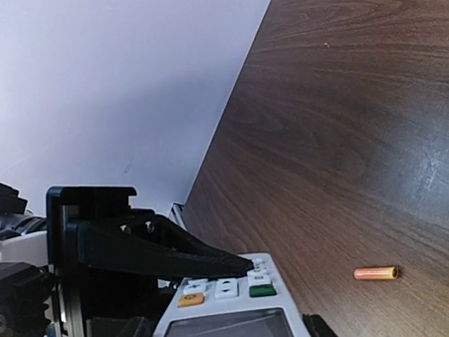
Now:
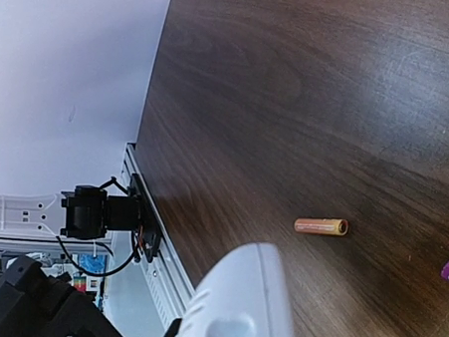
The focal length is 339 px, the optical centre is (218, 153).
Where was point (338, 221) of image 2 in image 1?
[392, 268]
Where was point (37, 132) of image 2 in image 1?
[92, 176]
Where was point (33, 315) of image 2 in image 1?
moved
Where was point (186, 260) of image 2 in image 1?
hidden
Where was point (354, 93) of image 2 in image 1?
[409, 174]
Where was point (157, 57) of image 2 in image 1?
[219, 129]
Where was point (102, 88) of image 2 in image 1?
[161, 148]
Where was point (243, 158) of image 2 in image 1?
[307, 222]
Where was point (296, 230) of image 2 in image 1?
[354, 278]
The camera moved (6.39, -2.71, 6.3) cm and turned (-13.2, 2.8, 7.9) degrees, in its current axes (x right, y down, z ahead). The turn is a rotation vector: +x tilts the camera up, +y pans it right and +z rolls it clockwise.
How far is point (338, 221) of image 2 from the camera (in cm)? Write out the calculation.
Match in image 1: (392, 268)
Lens distortion: too large to triangulate
Estimated depth ≈ 20.3 cm
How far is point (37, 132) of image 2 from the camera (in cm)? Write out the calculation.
Match in image 1: (92, 176)
Lens distortion: too large to triangulate
Estimated depth ≈ 65.5 cm
